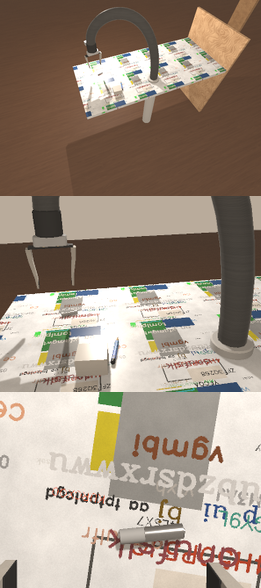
1. Camera-to-point at 181,489 range?
[1] 0.461 m [2] 0.874 m [3] 0.244 m
3
2. How far away from the viewer does the battery near 152,533 sit?
[1] 0.238 m [2] 0.112 m [3] 0.053 m [4] 0.505 m
1
3. Compute the depth of the point at 118,498 in camera coordinates.
[1] 0.244 m [2] 0.129 m
1
4. what depth is the point at 249,528 at
[1] 0.082 m [2] 0.434 m [3] 0.249 m [4] 0.143 m
3
